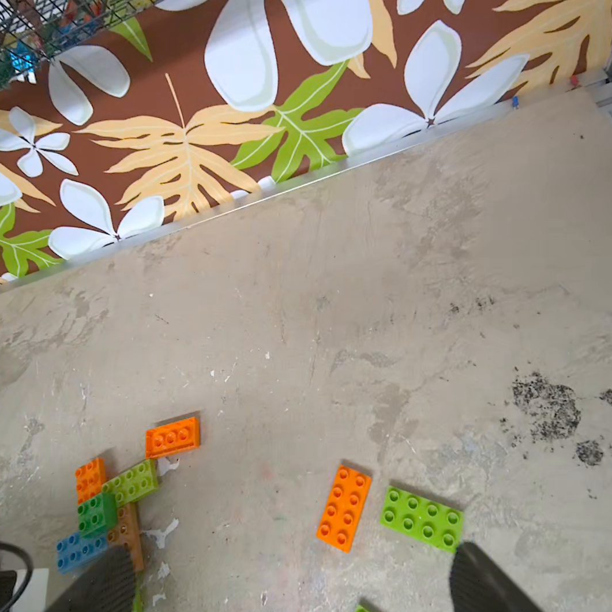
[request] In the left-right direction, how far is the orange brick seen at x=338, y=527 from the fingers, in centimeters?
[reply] right: 4.3
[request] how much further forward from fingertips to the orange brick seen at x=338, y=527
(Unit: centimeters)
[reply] 18.1
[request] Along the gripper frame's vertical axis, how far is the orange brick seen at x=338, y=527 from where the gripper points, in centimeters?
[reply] down: 20.3
